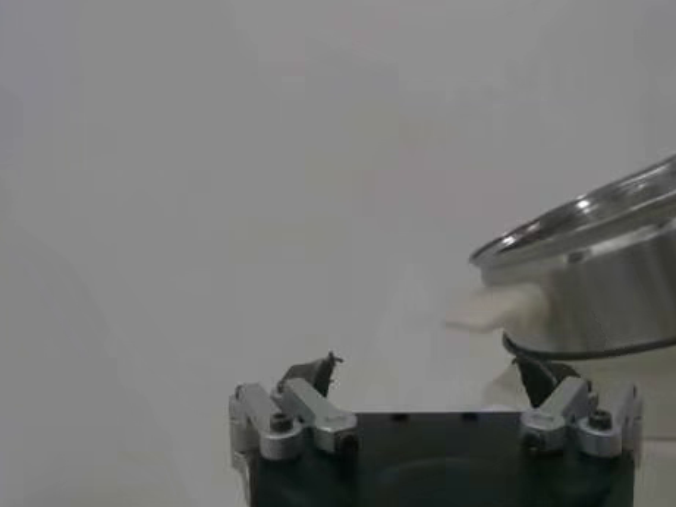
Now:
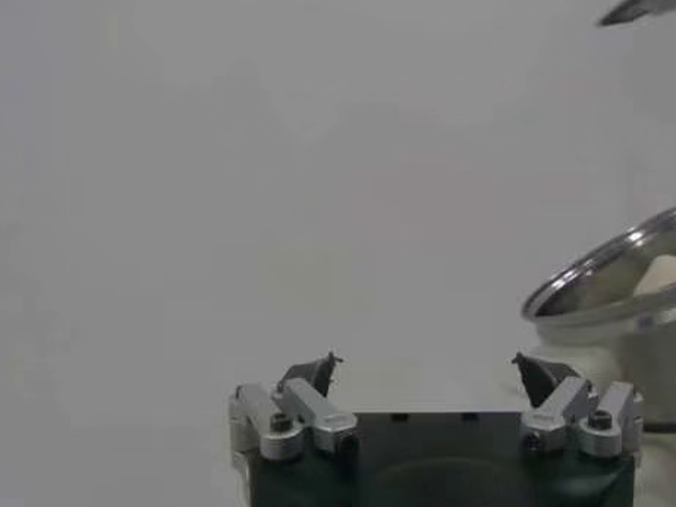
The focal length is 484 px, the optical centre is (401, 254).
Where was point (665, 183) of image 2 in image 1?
[616, 167]
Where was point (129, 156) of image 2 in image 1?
[89, 92]
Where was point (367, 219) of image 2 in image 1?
[329, 177]
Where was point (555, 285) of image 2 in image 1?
[505, 241]
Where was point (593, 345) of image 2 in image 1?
[524, 281]
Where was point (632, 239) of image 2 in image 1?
[580, 207]
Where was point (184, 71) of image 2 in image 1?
[151, 10]
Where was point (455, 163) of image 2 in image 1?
[420, 129]
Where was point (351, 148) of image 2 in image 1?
[318, 106]
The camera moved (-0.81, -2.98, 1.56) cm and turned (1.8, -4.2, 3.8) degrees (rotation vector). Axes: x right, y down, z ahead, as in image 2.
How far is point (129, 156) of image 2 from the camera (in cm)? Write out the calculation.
Match in image 1: (89, 92)
Lens distortion: small
Without the rotation = (89, 92) rotated by (-1.8, 4.2, -3.8) degrees = (131, 134)
Disparity in y = 134 - 156 = -22 px
Pixels from centre = 134 - 254 = -120 px
Depth = (focal length · move down - pixels from centre · move ahead) / disparity = (484 · (-2.98) - (-120) · 1.56) / (-22) = (-1442.32 - (-187.2)) / (-22) = -1255.12 / (-22) = 57.1 cm
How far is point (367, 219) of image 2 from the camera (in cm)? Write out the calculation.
Match in image 1: (329, 177)
Lens distortion: small
Without the rotation = (329, 177) rotated by (-1.8, 4.2, -3.8) degrees = (361, 197)
Disparity in y = 197 - 219 = -22 px
Pixels from centre = 197 - 254 = -57 px
Depth = (focal length · move down - pixels from centre · move ahead) / disparity = (484 · (-2.98) - (-57) · 1.56) / (-22) = (-1442.32 - (-88.92)) / (-22) = -1353.4 / (-22) = 61.5 cm
